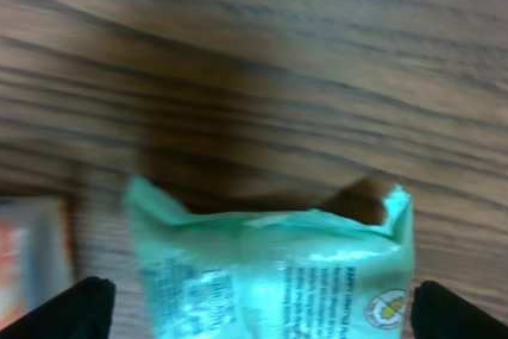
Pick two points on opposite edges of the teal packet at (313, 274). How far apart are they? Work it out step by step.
Real span ~ 7.0 cm
Edges: (141, 276), (412, 273)
Span in pixels = sqrt((412 - 141)**2 + (276 - 273)**2) = 271 px
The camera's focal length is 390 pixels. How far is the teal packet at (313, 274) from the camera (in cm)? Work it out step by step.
Distance = focal length * real span / span in pixels = 390 * 7.0 / 271 = 10.1 cm
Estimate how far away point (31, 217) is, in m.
0.103
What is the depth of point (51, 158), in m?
0.114
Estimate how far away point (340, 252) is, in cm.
9.4
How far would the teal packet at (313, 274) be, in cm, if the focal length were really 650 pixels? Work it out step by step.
Distance = focal length * real span / span in pixels = 650 * 7.0 / 271 = 16.8 cm
